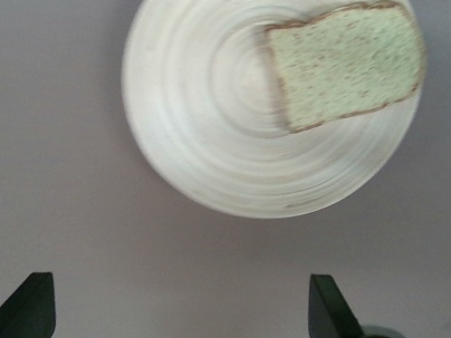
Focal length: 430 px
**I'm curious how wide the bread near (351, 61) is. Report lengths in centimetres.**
14.0 centimetres

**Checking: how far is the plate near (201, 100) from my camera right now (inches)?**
18.5 inches

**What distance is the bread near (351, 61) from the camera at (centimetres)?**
43.1 centimetres

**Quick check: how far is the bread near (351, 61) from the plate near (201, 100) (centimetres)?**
15.9 centimetres

